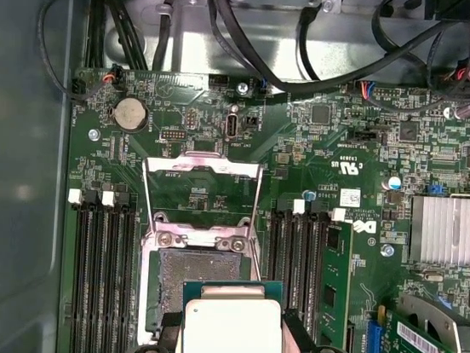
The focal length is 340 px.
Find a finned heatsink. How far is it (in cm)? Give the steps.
Position in the image: (448, 229)
Edges: (447, 264), (451, 198)
Apparent size = sqrt((451 - 447)^2 + (264 - 198)^2) = 66 px
Actual size ≈ 4.0 cm
Depth = focal length * actual size / apparent size = 340 * 4.0 / 66 = 20.6 cm
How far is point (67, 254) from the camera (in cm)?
21.7
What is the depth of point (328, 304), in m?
0.203
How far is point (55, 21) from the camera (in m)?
0.197
